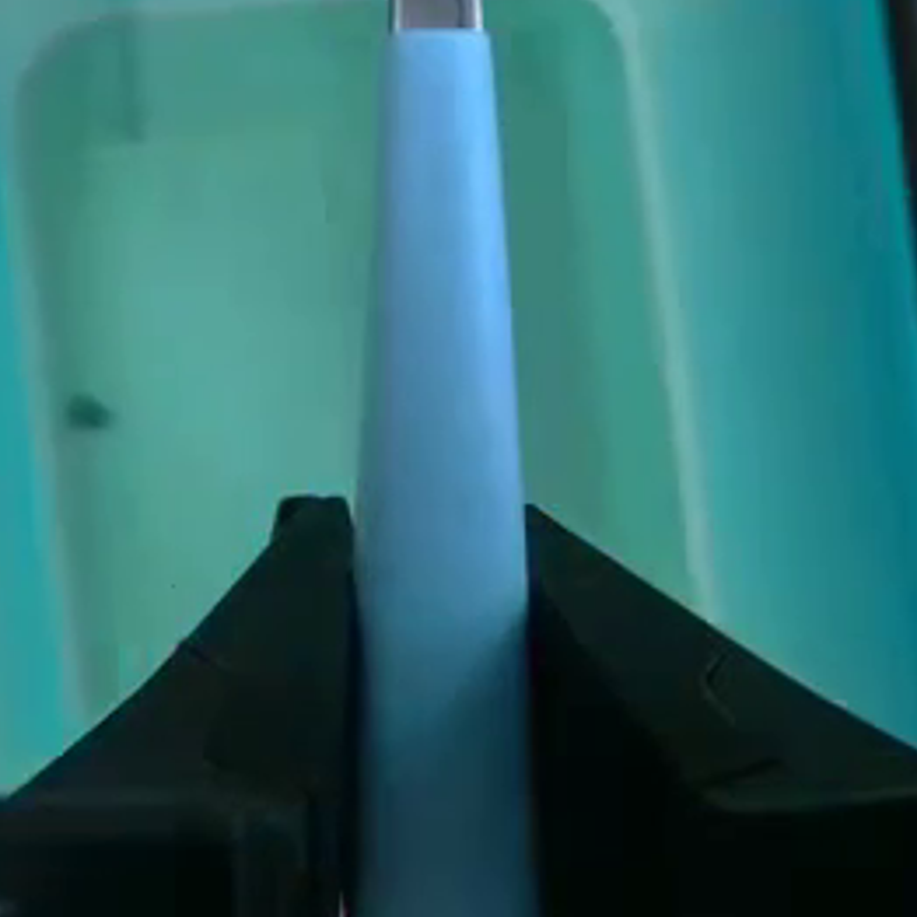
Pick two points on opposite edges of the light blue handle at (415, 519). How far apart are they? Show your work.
True size ≈ 1.2 cm
Endpoints: (358, 519), (523, 519)
Size in pixels = 523 - 358 = 165 px
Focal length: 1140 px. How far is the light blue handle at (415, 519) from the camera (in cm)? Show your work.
Distance from the camera = focal length * true size / size in pixels = 1140 * 1.2 / 165 = 8.3 cm
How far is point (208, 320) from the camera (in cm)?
20.1
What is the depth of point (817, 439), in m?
0.20
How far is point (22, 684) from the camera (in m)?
0.20
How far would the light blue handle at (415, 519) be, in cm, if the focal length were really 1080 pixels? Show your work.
Distance from the camera = focal length * true size / size in pixels = 1080 * 1.2 / 165 = 7.9 cm
